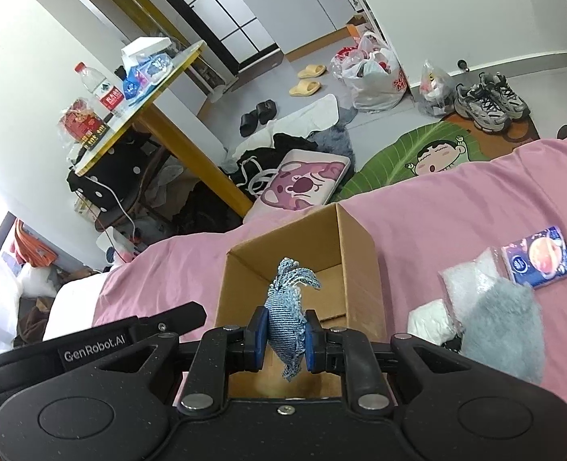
proximity winner the grey fluffy cloth at x=503, y=327 vs the tissue packet at x=539, y=259: the grey fluffy cloth
dist the box at x=358, y=267 to the grey fluffy cloth at x=503, y=327: 132 mm
estimated 3D distance, the tissue packet at x=539, y=259 to the point at x=322, y=124: 1267 mm
the box at x=358, y=267 camera range: 251 mm
